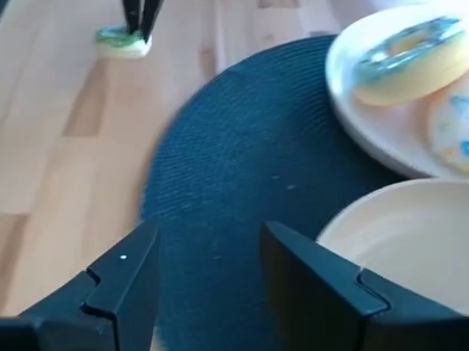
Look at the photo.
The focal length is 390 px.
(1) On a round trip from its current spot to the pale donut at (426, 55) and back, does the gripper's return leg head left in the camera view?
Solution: Yes
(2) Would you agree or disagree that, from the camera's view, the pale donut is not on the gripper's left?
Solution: Agree
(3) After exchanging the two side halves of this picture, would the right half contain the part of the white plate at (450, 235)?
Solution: No
